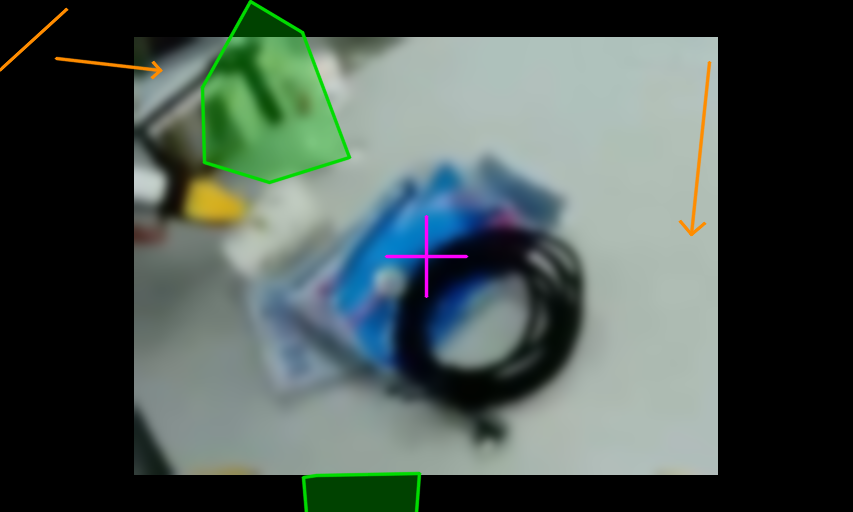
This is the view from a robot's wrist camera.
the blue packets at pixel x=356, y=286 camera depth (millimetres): 278
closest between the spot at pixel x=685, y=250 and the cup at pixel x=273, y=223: spot at pixel x=685, y=250
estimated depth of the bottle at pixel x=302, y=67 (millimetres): 410
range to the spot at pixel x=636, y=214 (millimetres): 291
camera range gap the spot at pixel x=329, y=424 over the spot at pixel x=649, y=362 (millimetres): 37
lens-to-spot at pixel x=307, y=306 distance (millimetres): 274
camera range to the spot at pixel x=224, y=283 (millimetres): 394
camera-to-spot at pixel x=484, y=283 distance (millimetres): 279
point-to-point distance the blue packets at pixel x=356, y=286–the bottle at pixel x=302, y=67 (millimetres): 248
